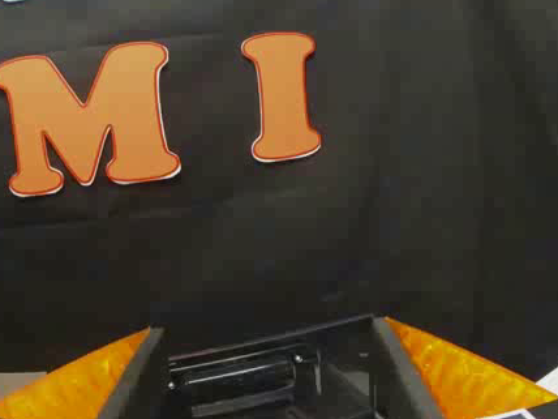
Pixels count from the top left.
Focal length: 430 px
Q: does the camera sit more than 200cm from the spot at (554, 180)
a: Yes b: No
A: b
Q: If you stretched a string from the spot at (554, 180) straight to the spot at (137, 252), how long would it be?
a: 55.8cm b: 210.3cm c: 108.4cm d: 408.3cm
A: c
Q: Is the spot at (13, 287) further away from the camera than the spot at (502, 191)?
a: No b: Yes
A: a
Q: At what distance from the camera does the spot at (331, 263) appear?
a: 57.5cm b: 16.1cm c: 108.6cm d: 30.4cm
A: c
